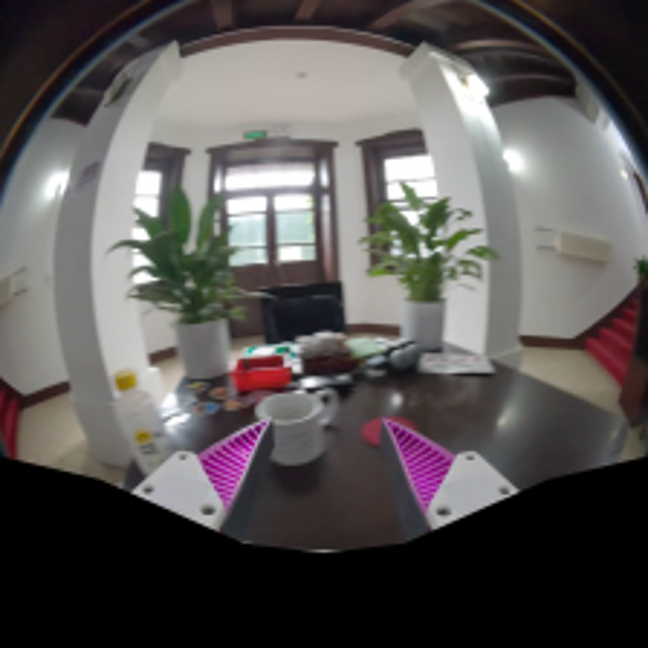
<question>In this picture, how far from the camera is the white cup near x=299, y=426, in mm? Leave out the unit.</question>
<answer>313</answer>
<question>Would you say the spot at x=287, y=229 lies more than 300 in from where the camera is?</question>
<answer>No</answer>
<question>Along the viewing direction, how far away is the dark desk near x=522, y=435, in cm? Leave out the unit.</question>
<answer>29.4</answer>
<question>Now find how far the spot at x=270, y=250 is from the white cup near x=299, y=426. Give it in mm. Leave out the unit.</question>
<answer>3624</answer>
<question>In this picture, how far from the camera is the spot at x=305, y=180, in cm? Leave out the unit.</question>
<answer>351.5</answer>
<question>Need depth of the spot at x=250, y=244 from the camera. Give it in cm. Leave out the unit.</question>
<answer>355.7</answer>
